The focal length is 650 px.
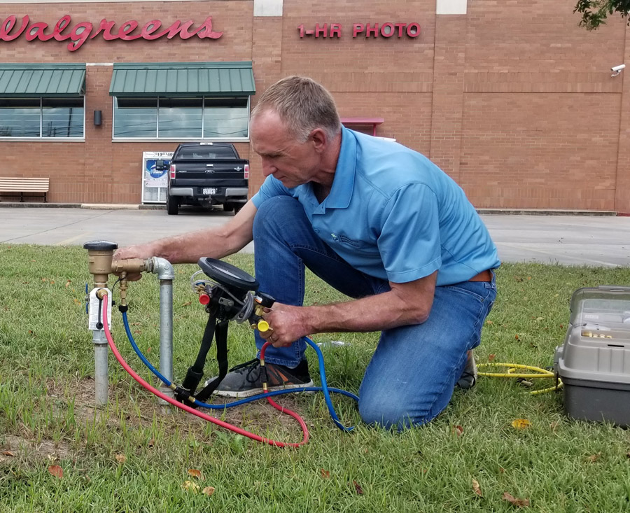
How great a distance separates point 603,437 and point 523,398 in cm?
51

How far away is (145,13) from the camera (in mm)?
19297

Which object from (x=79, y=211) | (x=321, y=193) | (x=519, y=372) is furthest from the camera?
(x=79, y=211)

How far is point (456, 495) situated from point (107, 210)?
17.1m

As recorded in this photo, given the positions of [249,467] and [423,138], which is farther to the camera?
[423,138]

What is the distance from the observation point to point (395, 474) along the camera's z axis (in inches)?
83.8

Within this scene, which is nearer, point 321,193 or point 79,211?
point 321,193

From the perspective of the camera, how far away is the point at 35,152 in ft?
64.5

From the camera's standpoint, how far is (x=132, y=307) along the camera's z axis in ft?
15.1

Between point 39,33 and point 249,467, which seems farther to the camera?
point 39,33

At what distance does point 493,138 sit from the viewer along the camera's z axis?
1916cm

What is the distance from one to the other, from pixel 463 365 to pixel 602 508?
2.99 feet

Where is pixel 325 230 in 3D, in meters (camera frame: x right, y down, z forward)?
(0.04, -0.11, 2.68)

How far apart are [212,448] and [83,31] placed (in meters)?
19.7

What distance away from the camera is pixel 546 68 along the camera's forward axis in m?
18.8

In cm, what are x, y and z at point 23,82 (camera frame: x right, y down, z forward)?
(-854, -509, 1895)

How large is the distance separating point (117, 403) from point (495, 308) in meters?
3.36

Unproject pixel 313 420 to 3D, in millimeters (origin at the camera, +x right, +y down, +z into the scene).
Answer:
(-7, 685, 2693)

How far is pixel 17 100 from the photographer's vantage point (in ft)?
64.4

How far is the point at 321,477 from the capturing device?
2092 millimetres

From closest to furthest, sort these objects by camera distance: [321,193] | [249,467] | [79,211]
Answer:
[249,467] → [321,193] → [79,211]

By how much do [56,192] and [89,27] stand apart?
506cm

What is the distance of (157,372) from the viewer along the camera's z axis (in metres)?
2.51
